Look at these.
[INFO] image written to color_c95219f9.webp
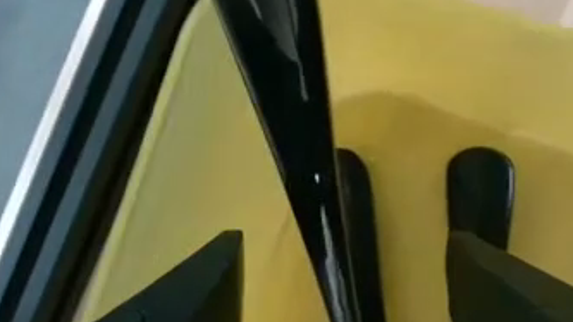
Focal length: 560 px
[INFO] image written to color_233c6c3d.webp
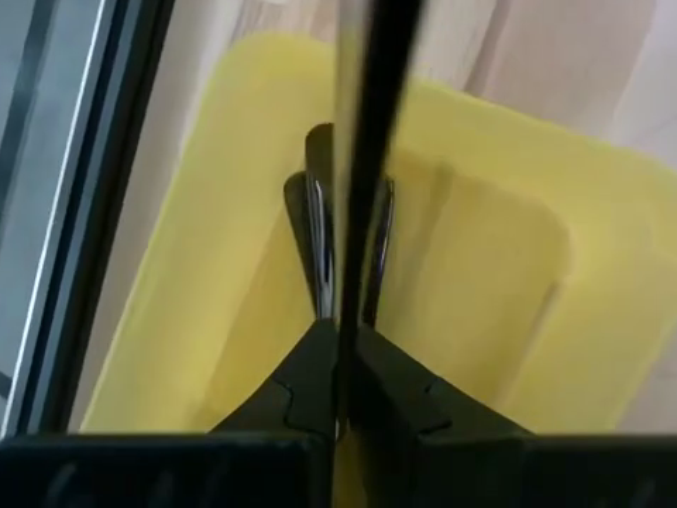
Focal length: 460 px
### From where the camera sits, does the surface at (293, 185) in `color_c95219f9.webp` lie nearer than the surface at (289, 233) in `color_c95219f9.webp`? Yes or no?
Yes.

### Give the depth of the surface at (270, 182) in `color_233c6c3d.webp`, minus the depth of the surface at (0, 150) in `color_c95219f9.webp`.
-106.2 centimetres.

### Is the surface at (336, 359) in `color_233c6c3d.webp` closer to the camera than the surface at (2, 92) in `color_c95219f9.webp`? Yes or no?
Yes.

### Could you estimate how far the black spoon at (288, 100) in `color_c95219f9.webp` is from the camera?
9.2 centimetres.

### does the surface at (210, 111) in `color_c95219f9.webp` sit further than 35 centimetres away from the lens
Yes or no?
No.

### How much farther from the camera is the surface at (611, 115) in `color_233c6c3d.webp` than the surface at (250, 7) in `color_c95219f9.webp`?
7.5 centimetres.

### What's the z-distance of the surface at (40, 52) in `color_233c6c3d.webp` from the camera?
122.8 centimetres.

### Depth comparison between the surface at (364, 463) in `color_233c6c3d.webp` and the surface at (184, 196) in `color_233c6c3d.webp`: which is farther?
The surface at (184, 196) in `color_233c6c3d.webp`.

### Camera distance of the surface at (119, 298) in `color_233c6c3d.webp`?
21.2 centimetres.

